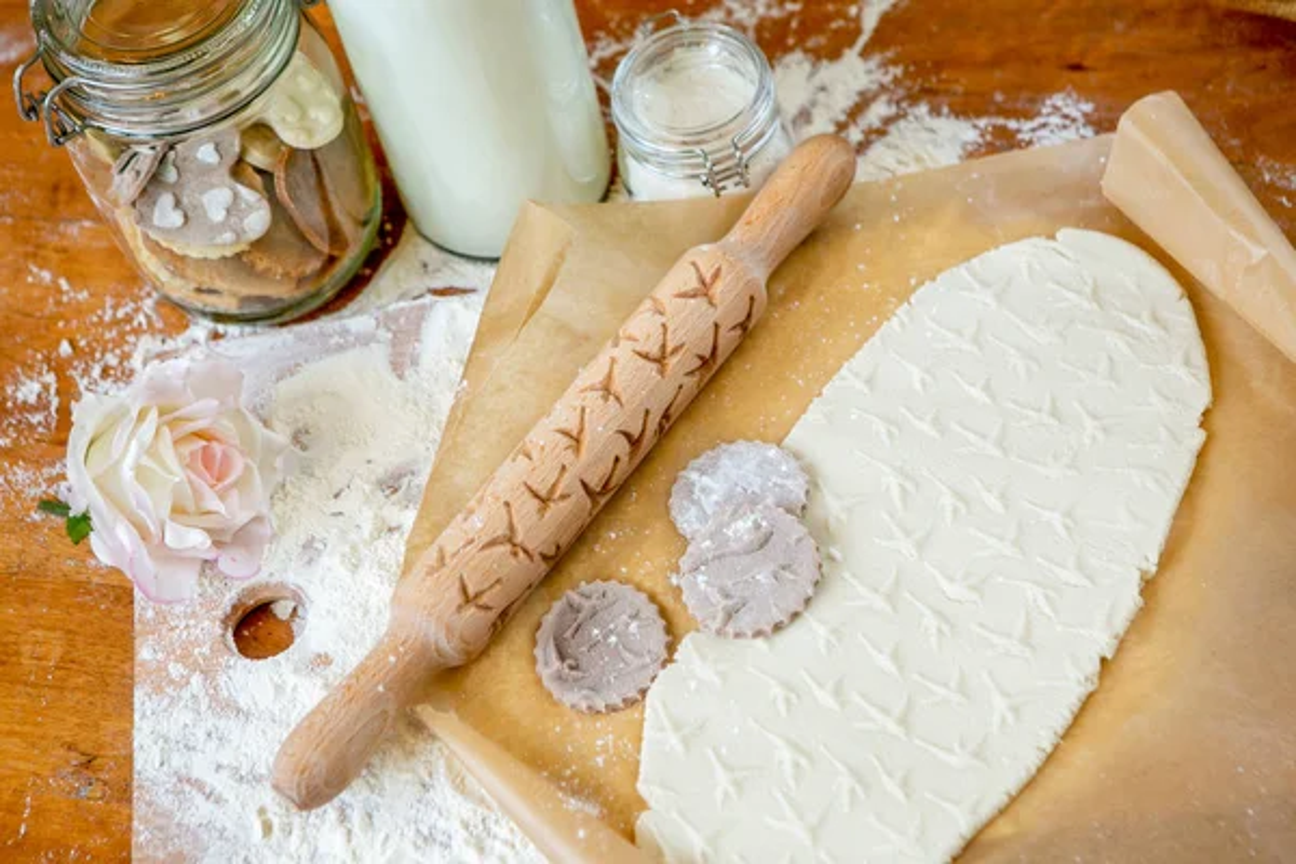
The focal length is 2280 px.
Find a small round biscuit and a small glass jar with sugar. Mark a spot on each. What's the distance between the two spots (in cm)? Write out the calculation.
Small round biscuit: pixel (737, 482), depth ≈ 101.3 cm
Small glass jar with sugar: pixel (696, 113), depth ≈ 107.3 cm
Gap in the image plane ≈ 17.3 cm
Depth gap = 107.3 − 101.3 = 6.0 cm
Straight-line distance = √(gap in the image plane² + depth gap²) = √(17.3² + 6.0²) = 18.3 cm
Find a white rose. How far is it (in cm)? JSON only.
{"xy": [176, 478], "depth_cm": 101.0}
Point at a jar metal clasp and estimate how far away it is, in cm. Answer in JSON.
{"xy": [46, 104], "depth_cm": 99.9}
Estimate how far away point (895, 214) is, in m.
1.083
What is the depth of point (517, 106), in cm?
104.5
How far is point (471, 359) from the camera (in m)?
1.066
